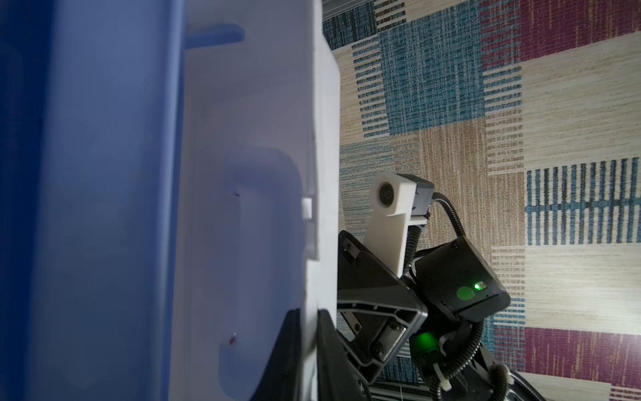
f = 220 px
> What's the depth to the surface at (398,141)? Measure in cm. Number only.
54.2
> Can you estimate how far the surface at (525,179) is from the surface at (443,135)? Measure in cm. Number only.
18.3
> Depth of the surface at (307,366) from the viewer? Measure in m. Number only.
0.075
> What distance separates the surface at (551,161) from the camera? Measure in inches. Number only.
17.8
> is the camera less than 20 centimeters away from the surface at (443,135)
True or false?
False.
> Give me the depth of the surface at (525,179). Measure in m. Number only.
0.472
